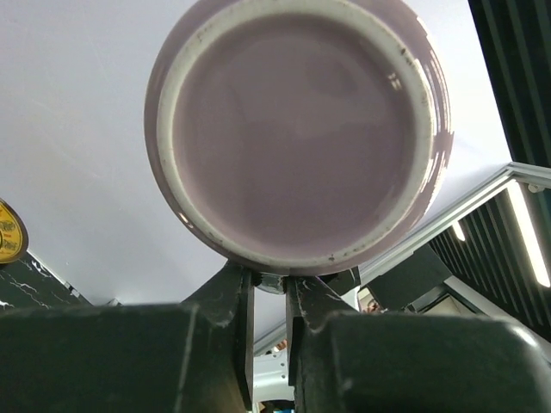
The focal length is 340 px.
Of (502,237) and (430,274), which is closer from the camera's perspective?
(430,274)

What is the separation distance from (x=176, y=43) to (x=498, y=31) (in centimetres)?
233.2

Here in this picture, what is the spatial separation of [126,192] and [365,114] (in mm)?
635

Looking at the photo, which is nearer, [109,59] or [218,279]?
[218,279]

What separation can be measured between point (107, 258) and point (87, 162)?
196 millimetres

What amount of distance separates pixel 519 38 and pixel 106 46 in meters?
2.06

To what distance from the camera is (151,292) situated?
2.362 ft

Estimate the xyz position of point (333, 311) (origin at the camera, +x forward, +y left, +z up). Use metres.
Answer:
(0.078, -0.013, -0.024)

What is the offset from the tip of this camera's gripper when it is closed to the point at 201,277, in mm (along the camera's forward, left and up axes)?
(587, 164, -130)

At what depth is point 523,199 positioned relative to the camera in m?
2.43

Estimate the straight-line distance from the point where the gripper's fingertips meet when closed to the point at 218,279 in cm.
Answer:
5.1

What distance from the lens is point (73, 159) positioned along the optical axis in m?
0.60

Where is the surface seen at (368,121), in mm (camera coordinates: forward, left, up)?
(86, -24, 23)

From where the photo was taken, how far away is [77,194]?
619 mm

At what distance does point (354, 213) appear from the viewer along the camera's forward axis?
9.4cm

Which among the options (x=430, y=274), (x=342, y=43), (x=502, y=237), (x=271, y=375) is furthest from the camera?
(x=502, y=237)

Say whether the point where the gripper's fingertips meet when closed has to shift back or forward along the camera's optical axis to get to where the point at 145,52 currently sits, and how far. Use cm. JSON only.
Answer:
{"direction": "forward", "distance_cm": 42.6}

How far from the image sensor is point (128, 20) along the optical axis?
556 mm

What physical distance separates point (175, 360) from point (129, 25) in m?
0.66

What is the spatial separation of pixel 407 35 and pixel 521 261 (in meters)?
3.36

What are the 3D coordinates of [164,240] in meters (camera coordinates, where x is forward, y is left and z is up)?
(0.688, 0.231, -0.063)

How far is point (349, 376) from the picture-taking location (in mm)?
39

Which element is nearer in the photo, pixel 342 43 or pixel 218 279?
pixel 342 43

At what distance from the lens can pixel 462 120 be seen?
2.417 ft

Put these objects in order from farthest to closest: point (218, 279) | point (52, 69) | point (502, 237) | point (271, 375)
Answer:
1. point (502, 237)
2. point (52, 69)
3. point (271, 375)
4. point (218, 279)

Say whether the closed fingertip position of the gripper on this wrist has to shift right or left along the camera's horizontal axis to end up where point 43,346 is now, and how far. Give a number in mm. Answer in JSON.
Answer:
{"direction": "left", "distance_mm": 20}

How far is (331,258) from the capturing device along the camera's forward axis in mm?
94
